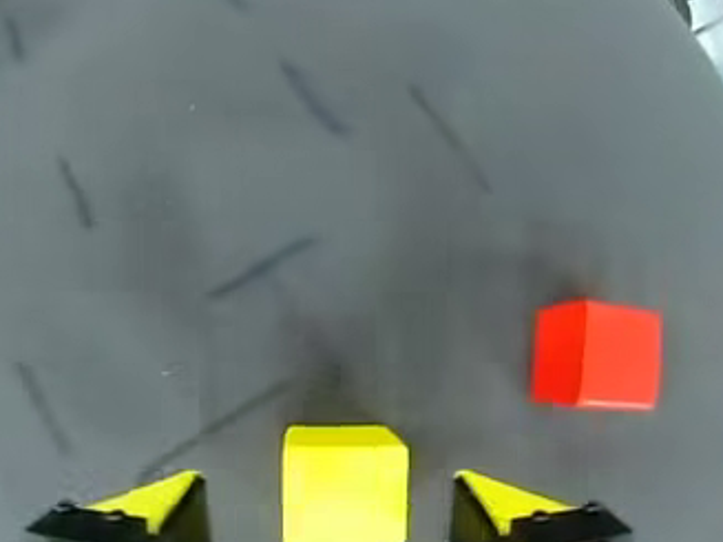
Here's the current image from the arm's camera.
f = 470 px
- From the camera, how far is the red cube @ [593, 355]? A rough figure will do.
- 0.12 metres
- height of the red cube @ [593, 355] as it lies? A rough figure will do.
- 0.03 metres
